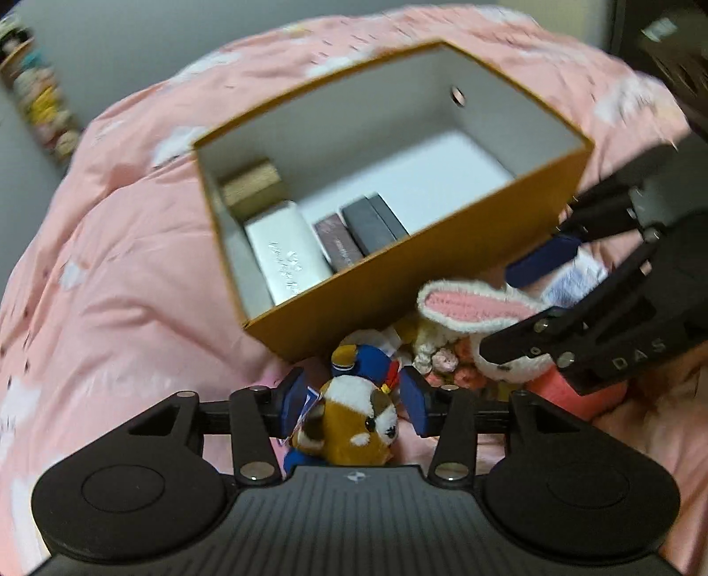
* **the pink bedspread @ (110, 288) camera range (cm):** 20.5
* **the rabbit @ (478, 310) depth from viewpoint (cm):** 18.1
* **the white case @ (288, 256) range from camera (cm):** 29.9
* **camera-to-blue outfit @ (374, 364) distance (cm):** 20.8
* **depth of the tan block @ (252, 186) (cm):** 30.9
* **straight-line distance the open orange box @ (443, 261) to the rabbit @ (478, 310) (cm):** 5.8
